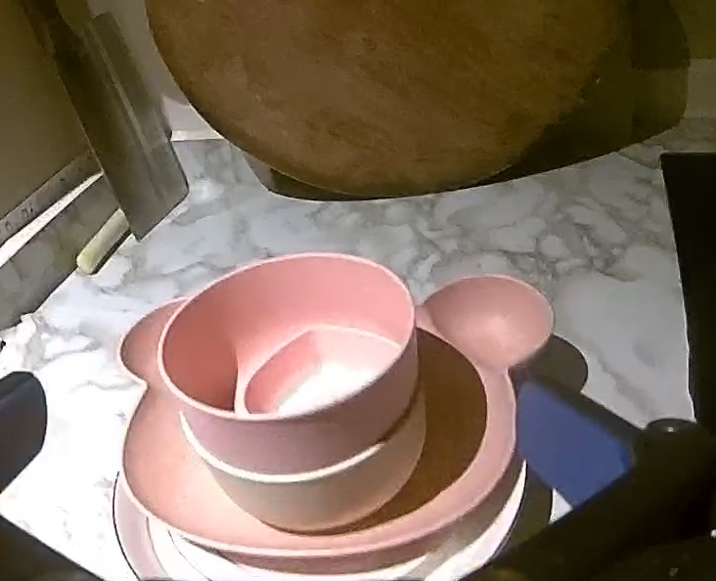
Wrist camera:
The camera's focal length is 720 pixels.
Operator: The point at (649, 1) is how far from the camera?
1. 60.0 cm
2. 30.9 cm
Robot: 1
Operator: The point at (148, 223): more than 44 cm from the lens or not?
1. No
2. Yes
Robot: 2
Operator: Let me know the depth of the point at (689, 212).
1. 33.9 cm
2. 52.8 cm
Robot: 2
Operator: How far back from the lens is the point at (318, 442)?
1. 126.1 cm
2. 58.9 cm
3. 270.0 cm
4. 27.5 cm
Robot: 4
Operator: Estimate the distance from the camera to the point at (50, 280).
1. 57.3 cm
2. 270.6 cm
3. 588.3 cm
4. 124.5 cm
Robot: 1
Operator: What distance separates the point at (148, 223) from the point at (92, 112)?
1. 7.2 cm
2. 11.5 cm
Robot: 2
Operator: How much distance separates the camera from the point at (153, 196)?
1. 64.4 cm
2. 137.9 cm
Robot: 1
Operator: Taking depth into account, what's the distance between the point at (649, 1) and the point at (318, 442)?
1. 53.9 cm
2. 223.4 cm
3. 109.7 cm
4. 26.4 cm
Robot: 1
